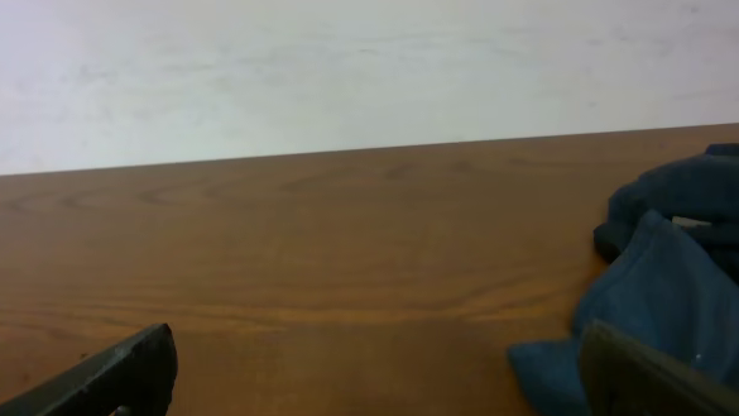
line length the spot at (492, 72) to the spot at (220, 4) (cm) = 36.6
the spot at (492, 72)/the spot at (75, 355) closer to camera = spot at (75, 355)
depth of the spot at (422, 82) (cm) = 56.1
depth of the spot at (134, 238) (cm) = 45.6
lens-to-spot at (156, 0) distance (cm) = 52.3
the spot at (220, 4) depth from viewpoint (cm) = 52.1
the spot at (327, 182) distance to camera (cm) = 52.9
